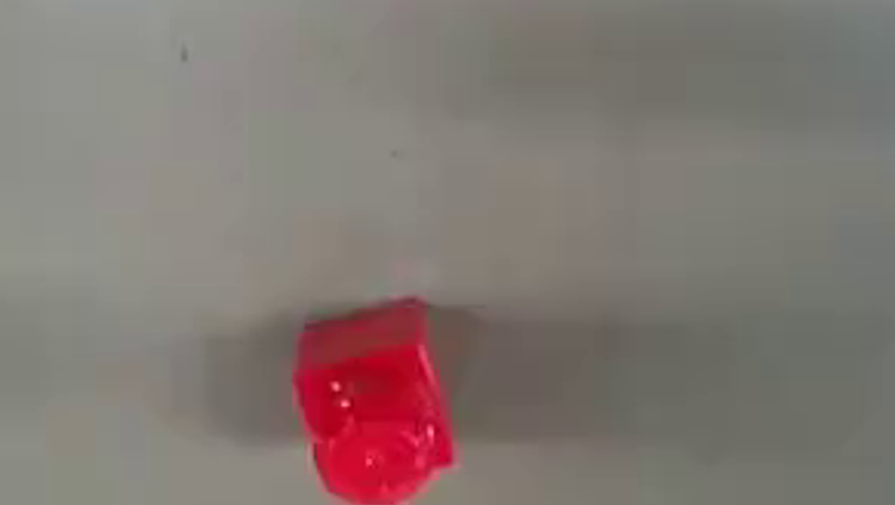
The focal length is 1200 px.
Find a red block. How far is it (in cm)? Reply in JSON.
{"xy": [367, 383], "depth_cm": 27.5}
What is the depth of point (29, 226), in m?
0.303
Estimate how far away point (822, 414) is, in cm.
31.6
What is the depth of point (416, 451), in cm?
26.4
